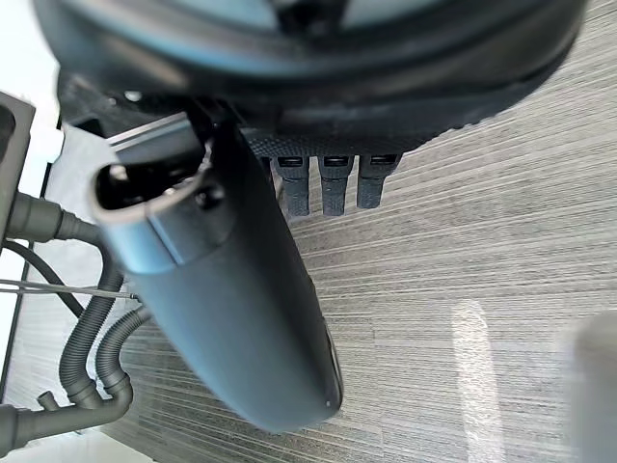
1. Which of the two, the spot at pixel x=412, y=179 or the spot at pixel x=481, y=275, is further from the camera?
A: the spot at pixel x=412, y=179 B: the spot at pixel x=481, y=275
A
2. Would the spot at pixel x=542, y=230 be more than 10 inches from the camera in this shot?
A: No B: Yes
B
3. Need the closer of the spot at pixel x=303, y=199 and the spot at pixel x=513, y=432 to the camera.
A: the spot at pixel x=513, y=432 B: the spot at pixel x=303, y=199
B
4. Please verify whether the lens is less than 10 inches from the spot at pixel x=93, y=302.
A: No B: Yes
A
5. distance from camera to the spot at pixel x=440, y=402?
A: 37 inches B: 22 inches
B
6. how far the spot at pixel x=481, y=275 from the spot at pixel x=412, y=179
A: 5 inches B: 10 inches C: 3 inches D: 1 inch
B
